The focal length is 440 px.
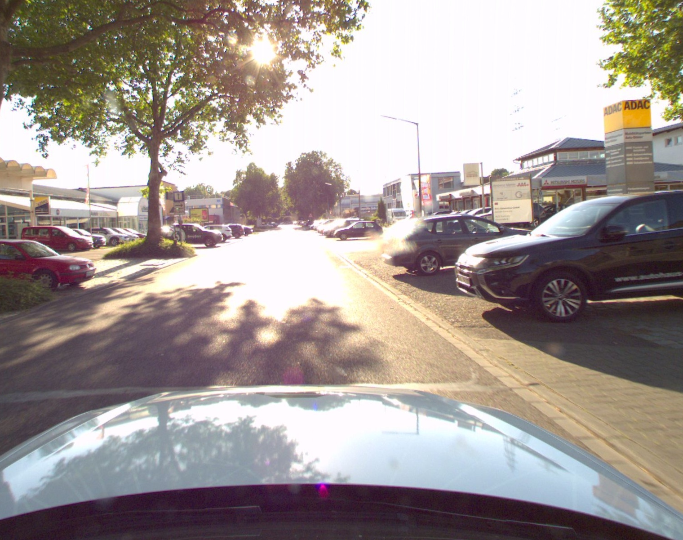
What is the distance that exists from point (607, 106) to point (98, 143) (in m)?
28.6

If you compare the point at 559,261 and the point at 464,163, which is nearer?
the point at 559,261

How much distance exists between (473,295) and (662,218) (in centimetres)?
276

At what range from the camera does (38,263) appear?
10.8 meters

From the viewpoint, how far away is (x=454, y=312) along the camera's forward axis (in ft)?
24.4

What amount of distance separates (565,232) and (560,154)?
38.5 m

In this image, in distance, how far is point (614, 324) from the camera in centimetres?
627

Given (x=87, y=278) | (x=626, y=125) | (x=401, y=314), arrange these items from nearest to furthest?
(x=401, y=314) < (x=87, y=278) < (x=626, y=125)

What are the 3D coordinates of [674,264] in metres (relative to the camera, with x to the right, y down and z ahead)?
(4.30, -0.13, 6.43)

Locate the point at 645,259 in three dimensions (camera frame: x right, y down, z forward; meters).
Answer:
(3.96, -0.19, 6.46)

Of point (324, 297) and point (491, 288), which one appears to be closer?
point (491, 288)

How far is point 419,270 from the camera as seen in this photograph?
11.8m

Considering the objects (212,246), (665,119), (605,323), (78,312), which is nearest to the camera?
(605,323)

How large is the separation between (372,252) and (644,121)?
12.2 m

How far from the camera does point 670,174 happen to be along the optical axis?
3452 centimetres

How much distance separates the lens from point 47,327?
22.7 ft

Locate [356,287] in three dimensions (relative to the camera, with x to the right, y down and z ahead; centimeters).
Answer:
(26, 39, 1067)

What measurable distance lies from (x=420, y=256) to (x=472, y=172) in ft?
81.3

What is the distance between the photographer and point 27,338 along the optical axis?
614cm

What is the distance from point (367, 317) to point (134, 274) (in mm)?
11449

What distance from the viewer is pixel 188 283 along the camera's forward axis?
11.9 m

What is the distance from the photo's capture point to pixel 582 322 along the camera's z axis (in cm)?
641

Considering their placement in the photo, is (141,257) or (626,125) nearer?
(626,125)
